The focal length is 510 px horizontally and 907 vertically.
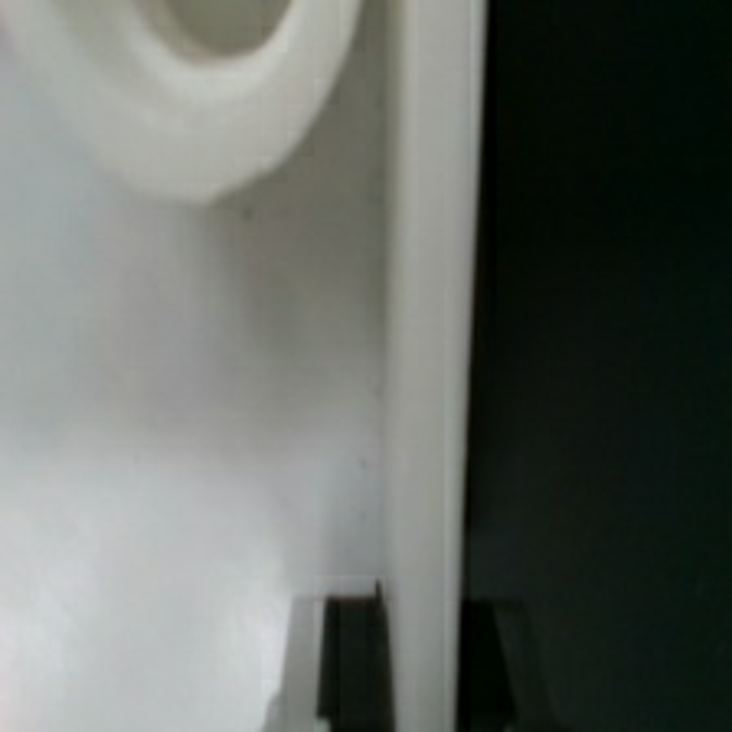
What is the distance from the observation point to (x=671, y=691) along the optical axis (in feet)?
0.371

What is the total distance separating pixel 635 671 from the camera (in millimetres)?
111

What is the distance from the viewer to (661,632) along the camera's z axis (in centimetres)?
10.9

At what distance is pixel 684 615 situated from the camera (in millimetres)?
109
